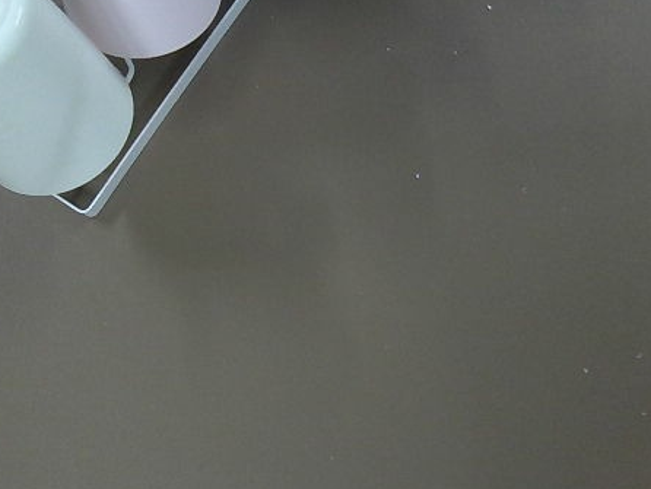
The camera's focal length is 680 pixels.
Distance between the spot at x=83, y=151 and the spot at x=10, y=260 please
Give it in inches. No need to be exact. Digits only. 5
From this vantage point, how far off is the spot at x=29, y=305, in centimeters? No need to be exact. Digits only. 37
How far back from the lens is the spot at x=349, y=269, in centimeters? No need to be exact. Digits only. 38
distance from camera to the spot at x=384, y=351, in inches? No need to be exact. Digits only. 15
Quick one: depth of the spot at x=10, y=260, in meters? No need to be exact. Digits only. 0.38
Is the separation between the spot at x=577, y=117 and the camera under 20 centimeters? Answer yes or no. no
